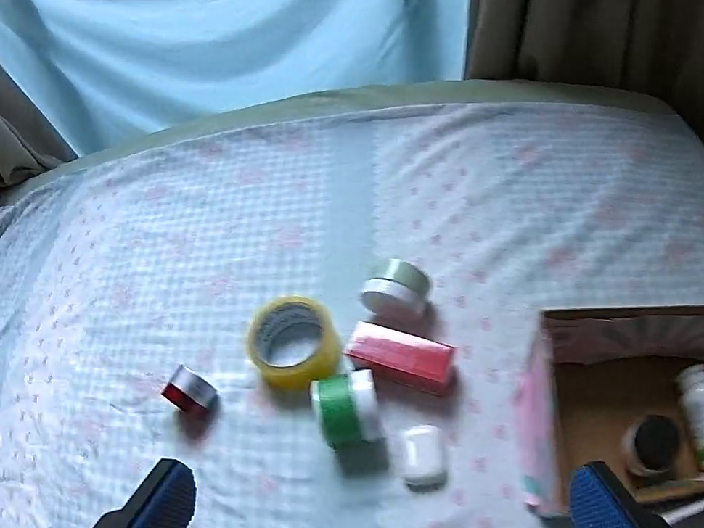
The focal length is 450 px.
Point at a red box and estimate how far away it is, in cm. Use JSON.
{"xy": [402, 355], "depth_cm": 46.3}
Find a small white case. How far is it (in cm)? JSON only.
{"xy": [424, 455], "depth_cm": 44.4}
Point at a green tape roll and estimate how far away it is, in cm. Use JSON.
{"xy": [348, 410], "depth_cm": 42.2}
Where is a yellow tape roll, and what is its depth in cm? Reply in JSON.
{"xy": [293, 342], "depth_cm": 53.0}
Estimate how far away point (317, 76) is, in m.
0.942
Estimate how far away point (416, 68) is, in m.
0.941
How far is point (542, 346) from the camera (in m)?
0.372
